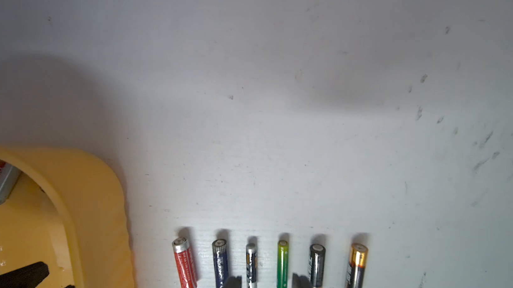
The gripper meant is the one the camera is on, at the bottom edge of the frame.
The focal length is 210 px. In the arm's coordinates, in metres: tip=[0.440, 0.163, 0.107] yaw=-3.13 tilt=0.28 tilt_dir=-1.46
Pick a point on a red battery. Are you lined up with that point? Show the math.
Red battery: at (185, 263)
Going straight down, the gripper lands at: (267, 207)
Gap right in the image: about -0.072 m
Gap up in the image: about -0.045 m
Image right, in the arm's axes = (cos(yaw), sin(yaw)) = (cos(-3.13), sin(-3.13)) = (-1.000, -0.012)
Image up, in the arm's axes = (-sin(yaw), cos(yaw)) = (0.012, -1.000)
Move = gap right * image right + gap up * image up = -0.072 * (-1.000, -0.012) + (-0.045) * (0.012, -1.000) = (0.071, 0.046) m
New position = tip + move = (0.440, 0.163) + (0.071, 0.046) = (0.511, 0.209) m
Length of the move = sqrt(0.071^2 + 0.046^2) = 0.085 m
Lined up (within 0.02 m)? 0.085 >= 0.02, so no
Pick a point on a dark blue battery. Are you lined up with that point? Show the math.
Dark blue battery: at (218, 245)
Going straight down, the gripper lands at: (267, 207)
Gap right in the image: about -0.042 m
Gap up in the image: about -0.031 m
Image right, in the arm's axes = (cos(yaw), sin(yaw)) = (cos(-3.13), sin(-3.13)) = (-1.000, -0.012)
Image up, in the arm's axes = (-sin(yaw), cos(yaw)) = (0.012, -1.000)
Move = gap right * image right + gap up * image up = -0.042 * (-1.000, -0.012) + (-0.031) * (0.012, -1.000) = (0.042, 0.032) m
New position = tip + move = (0.440, 0.163) + (0.042, 0.032) = (0.482, 0.195) m
Length of the move = sqrt(0.042^2 + 0.032^2) = 0.053 m
Lined up (within 0.02 m)? 0.053 >= 0.02, so no
